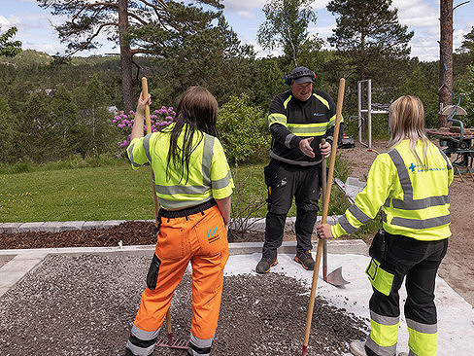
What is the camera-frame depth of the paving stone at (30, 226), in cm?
577.0
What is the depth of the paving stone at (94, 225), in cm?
572.7
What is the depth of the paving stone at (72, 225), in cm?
572.1
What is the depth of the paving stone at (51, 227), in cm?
571.9
